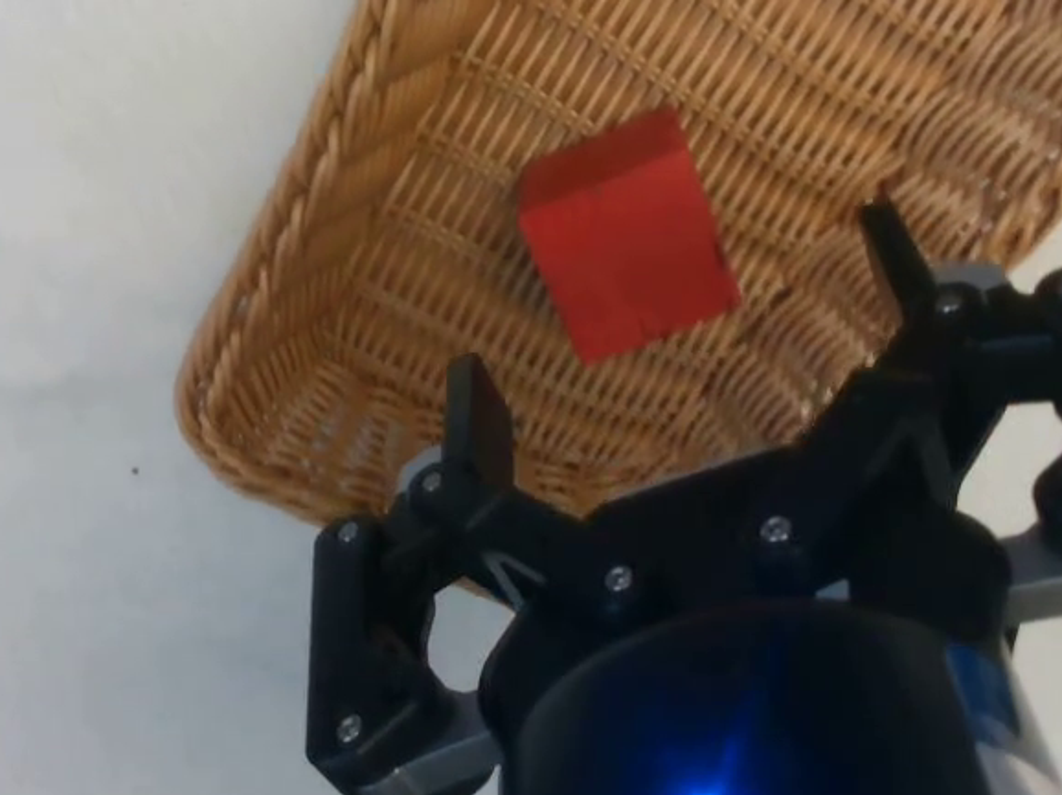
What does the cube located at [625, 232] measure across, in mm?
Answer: Around 49mm across.
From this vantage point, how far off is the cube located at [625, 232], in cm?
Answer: 30.2cm or so.
